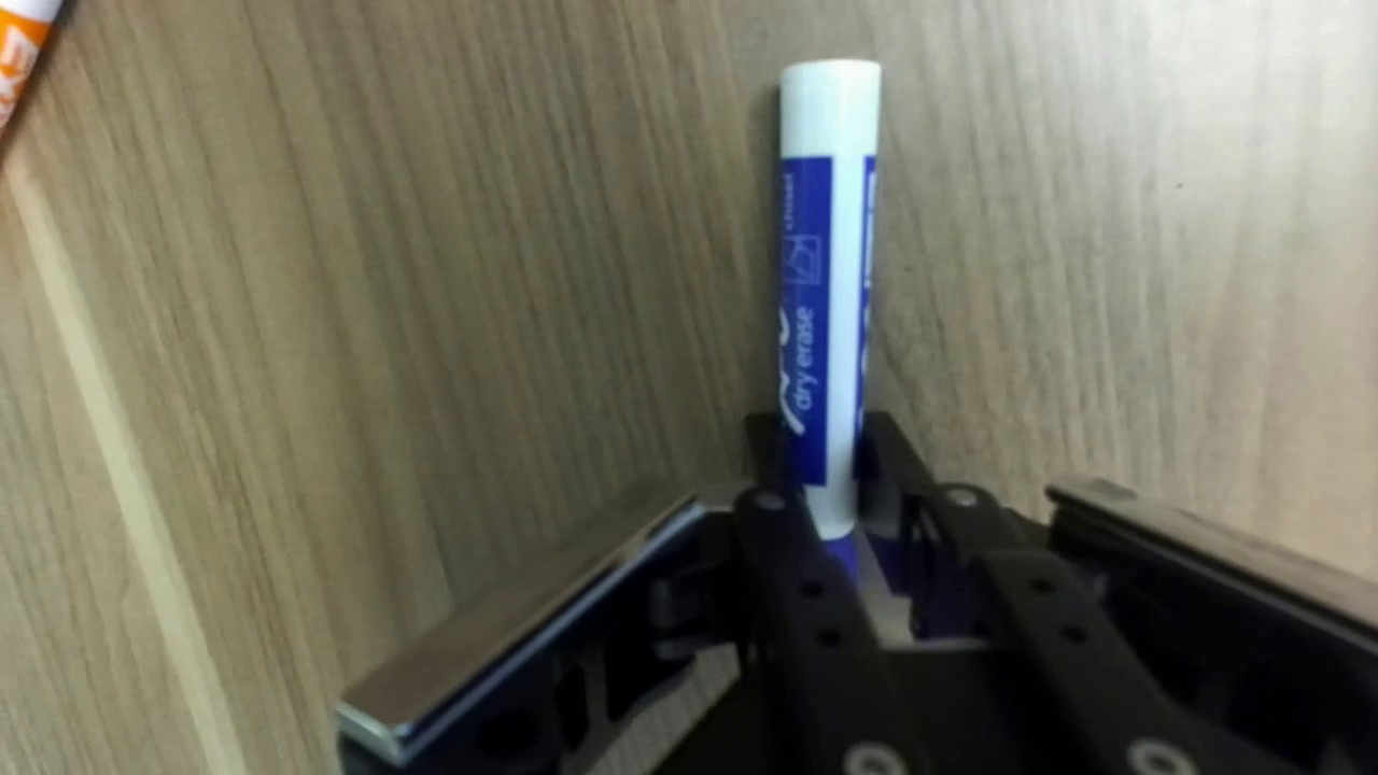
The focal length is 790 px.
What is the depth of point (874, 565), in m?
0.104
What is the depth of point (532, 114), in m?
0.172
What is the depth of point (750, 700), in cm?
9.0
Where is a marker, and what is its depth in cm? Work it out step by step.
Location: (830, 89)
Edge pixels: (780, 314), (866, 318)
Size in the image = √((866 − 780)² + (318 − 314)²) = 86 px
Actual size ≈ 1.7 cm
Depth = focal length × actual size ÷ size in the image = 790 × 1.7 ÷ 86 = 15.6 cm
